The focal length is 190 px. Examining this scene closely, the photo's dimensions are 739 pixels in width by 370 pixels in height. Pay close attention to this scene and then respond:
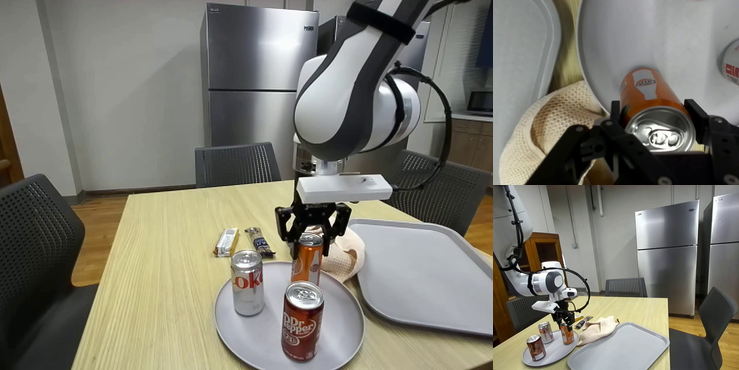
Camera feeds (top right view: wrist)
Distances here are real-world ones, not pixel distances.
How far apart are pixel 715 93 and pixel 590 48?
6.76 inches

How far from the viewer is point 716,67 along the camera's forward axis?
0.233 meters

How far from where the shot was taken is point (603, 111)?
25.5cm

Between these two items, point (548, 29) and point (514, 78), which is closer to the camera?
point (548, 29)

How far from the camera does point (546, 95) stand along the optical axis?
221mm

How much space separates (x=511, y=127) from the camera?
0.263 meters

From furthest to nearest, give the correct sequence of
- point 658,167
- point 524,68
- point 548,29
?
point 524,68 → point 548,29 → point 658,167

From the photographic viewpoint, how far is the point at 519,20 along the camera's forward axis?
0.212 metres

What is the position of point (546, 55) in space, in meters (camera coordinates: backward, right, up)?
(-0.216, -0.080, 0.042)

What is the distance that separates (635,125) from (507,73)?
185mm

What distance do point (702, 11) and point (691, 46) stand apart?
40 millimetres

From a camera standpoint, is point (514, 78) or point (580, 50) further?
point (514, 78)

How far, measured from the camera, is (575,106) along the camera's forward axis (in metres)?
0.241

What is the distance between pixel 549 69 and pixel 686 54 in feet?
0.539

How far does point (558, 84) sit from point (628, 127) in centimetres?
14.1

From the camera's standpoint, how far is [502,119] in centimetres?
25.8

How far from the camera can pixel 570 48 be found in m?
0.227

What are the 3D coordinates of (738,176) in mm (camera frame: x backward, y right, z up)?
(-71, 46, -32)

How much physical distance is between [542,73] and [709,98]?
21.7 centimetres

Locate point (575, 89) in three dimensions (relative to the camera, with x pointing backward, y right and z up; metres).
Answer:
(-0.236, -0.051, 0.004)

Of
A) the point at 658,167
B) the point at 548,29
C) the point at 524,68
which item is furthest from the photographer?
the point at 524,68

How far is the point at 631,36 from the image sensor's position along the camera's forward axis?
0.717ft

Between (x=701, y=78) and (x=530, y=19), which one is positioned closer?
(x=530, y=19)
